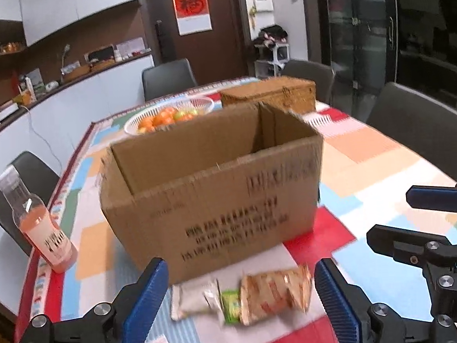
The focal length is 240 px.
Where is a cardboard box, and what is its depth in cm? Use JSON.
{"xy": [205, 192], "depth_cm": 21.7}
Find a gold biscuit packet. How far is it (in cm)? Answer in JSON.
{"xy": [267, 294], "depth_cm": 23.5}
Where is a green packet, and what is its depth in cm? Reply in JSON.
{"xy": [229, 297], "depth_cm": 25.9}
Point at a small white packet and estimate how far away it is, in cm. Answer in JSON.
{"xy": [199, 297], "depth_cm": 24.7}
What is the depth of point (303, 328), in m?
0.229
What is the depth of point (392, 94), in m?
0.578
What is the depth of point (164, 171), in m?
0.344
